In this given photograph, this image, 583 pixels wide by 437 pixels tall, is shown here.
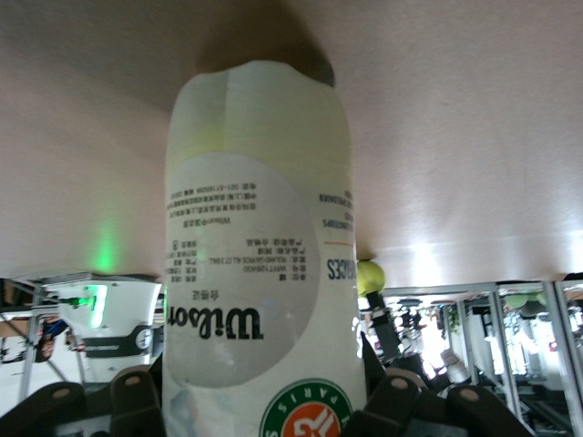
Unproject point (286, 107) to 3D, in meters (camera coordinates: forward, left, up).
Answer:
(0.113, 0.003, 0.037)

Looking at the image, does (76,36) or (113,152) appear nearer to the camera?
(76,36)

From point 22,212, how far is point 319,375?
0.29 m

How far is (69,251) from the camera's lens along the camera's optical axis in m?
0.44

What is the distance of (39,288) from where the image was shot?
0.74 metres

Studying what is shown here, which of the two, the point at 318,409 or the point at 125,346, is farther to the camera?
the point at 125,346

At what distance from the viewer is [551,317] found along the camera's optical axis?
1.06 metres

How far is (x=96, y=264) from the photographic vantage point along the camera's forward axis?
21.32 inches

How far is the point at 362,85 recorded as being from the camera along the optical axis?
14.3 centimetres

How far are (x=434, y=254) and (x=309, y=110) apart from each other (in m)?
0.50

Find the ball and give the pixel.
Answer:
[370, 276]

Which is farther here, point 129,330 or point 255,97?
point 129,330

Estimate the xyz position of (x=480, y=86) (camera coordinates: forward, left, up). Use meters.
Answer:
(0.146, -0.078, 0.057)

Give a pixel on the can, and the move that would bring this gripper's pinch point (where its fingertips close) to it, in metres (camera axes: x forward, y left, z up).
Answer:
(259,255), offset (-0.062, 0.000, 0.053)

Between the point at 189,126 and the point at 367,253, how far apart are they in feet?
1.46

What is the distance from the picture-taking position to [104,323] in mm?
656

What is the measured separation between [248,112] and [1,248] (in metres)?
0.44

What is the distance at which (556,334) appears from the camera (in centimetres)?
104.8

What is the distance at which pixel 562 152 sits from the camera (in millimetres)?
211
